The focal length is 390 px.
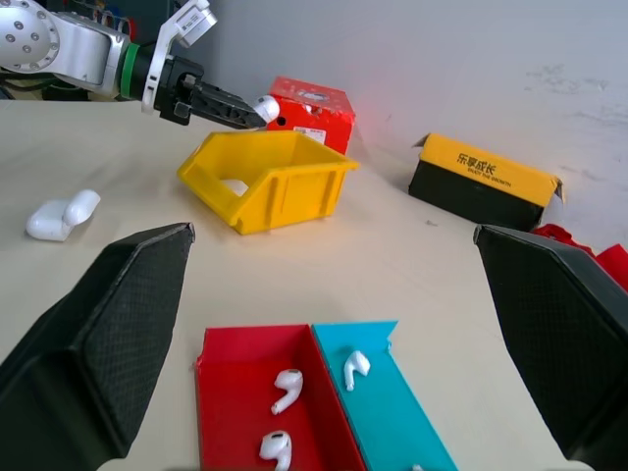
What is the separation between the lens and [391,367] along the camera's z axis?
0.296m

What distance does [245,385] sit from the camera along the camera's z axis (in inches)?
10.10

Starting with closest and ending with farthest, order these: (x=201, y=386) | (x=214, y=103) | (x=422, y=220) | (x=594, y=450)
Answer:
(x=594, y=450)
(x=201, y=386)
(x=214, y=103)
(x=422, y=220)

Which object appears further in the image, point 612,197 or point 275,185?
point 612,197

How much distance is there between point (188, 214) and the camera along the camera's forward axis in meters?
0.437

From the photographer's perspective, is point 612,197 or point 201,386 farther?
point 612,197

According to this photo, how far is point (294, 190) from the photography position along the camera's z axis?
0.437 meters

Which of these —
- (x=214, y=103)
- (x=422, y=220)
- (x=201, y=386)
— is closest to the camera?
(x=201, y=386)

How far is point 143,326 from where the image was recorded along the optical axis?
0.071 metres

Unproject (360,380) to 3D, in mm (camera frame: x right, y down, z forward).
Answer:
(37, 107, 279)

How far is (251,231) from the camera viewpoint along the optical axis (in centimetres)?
42.7

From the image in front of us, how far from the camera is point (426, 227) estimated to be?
57.5 cm

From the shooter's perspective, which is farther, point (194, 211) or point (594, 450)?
point (194, 211)

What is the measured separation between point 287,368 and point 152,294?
0.219 m

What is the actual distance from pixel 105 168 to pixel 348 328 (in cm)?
37.6

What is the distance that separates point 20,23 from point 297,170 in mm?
258

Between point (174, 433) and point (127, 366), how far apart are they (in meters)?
0.186

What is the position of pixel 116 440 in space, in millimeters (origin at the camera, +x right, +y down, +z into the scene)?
(-32, 34, 63)

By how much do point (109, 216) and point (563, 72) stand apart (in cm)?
74.2

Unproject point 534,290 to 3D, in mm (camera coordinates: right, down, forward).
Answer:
(44, 12, 75)

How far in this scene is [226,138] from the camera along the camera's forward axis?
0.467 meters

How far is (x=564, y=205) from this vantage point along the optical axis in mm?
695
